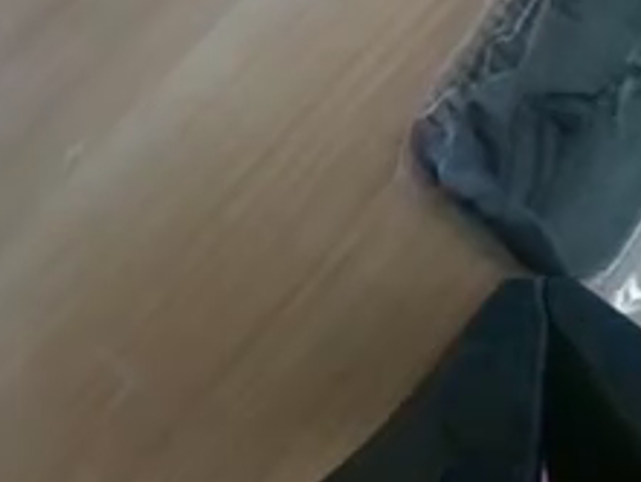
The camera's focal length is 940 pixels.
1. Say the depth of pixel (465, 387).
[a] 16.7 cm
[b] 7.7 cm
b
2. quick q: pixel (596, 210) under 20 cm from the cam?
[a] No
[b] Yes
b
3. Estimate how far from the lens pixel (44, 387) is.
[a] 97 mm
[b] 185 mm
a
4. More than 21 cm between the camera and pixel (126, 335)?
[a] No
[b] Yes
a
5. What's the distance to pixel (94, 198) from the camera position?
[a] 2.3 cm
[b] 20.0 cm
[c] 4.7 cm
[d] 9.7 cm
d
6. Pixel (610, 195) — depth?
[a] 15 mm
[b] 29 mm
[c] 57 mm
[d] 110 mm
d
